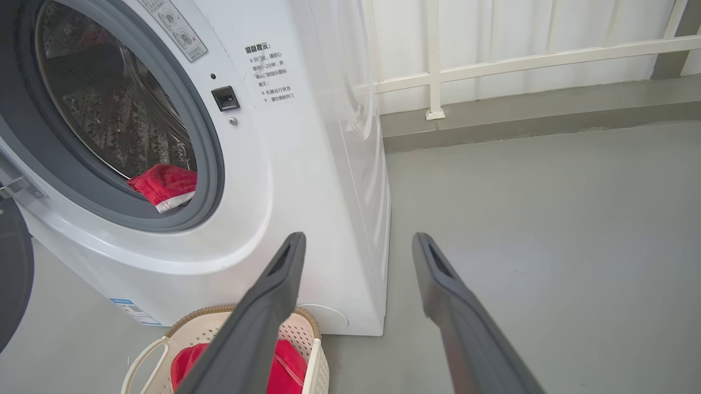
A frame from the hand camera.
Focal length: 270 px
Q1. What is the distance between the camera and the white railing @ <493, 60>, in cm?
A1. 100.8 centimeters

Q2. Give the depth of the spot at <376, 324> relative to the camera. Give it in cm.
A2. 48.1 centimeters

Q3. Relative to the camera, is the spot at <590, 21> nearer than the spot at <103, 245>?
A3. No

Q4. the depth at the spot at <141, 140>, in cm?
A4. 63.7 centimeters

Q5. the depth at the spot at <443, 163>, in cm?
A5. 99.9 centimeters

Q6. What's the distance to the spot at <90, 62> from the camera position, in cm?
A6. 52.1 centimeters

